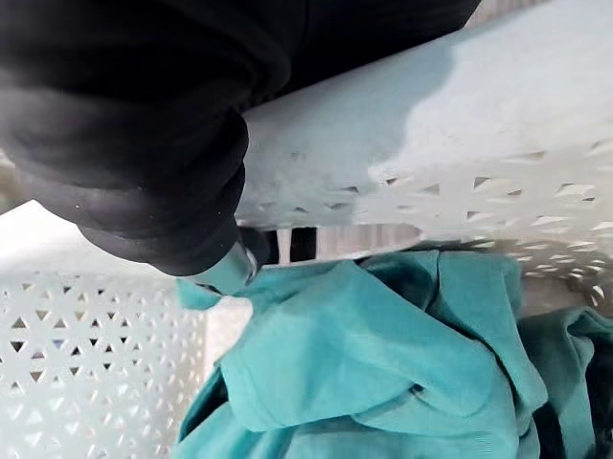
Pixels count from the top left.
<question>is pixel (425, 291) nearer to camera compared to pixel (379, 169)</question>
<answer>no</answer>
<question>is pixel (172, 321) nearer to camera compared to pixel (33, 354)</question>
<answer>no</answer>
<question>is pixel (385, 271) nearer to camera compared to pixel (449, 420)</question>
<answer>no</answer>
<question>What is the depth value of pixel (447, 274)? Roughly is fine. Reply in plain English.</question>
<answer>Looks like 135 millimeters.</answer>
<question>How far is pixel (379, 169) to pixel (385, 271)? Roughly is fine. Reply in plain English.</question>
<answer>Around 80 millimeters.</answer>
<question>distance from pixel (449, 420) to pixel (425, 291)? Roughly is fine. Reply in plain English.</question>
<answer>It's about 54 millimeters.</answer>
